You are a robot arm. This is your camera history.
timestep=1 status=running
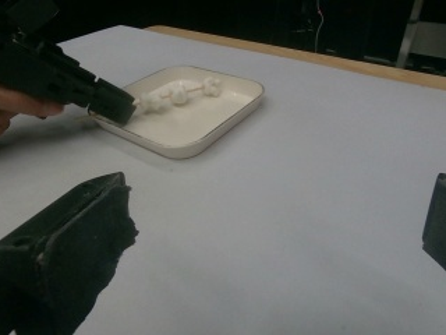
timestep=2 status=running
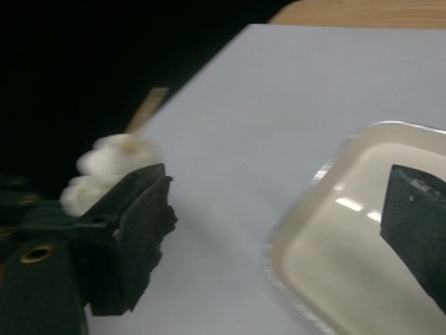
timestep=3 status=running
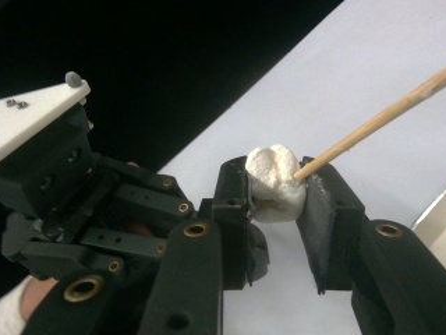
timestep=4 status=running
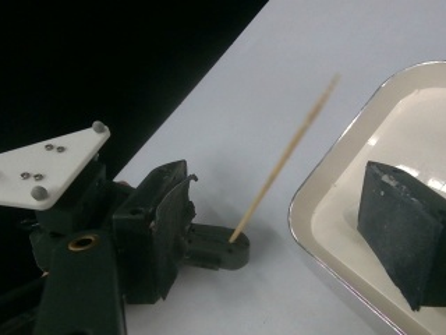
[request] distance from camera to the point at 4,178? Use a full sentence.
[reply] The point at 4,178 has a depth from the camera of 0.160 m.
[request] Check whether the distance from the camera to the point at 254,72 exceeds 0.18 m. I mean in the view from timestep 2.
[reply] Yes
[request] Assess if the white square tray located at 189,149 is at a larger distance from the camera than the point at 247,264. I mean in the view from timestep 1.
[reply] Yes
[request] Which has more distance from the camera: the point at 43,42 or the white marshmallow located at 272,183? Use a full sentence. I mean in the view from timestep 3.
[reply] Ranking the white marshmallow located at 272,183 and the point at 43,42 by depth, the farther comes out as the point at 43,42.
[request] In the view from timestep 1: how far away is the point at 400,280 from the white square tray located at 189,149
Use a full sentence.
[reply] The actual distance between the white square tray located at 189,149 and the point at 400,280 is close to 0.181 m.
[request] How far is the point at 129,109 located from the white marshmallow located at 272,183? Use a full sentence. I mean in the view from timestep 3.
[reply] The direct distance between the point at 129,109 and the white marshmallow located at 272,183 works out to 0.922 m.
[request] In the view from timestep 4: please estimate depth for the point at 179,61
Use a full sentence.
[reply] Seen from the camera, the point at 179,61 lies at a depth of 0.977 m.
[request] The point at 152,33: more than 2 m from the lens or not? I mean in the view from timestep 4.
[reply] No
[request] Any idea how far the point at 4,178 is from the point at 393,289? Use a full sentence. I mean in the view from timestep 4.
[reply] distance from the point at 4,178 to the point at 393,289 is roughly 0.207 m
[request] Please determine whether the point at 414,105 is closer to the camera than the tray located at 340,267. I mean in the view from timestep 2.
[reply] No
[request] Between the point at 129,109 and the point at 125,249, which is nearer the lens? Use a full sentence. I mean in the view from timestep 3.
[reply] Checking the point at 125,249 against the point at 129,109, the one with less depth is the point at 125,249.
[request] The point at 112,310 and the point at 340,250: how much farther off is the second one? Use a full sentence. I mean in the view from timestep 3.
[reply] Subtracting the depth of the point at 112,310 from that of the point at 340,250 gives 0.021 m.
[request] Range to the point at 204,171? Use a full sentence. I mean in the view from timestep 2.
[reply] The distance from the camera to the point at 204,171 is 0.333 m.
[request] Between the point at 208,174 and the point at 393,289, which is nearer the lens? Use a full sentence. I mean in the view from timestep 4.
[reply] Depth-wise, of the point at 393,289 and the point at 208,174, the nearer is the point at 393,289.
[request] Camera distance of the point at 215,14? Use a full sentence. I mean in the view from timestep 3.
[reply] The distance between the camera and the point at 215,14 comes out to 0.891 m.
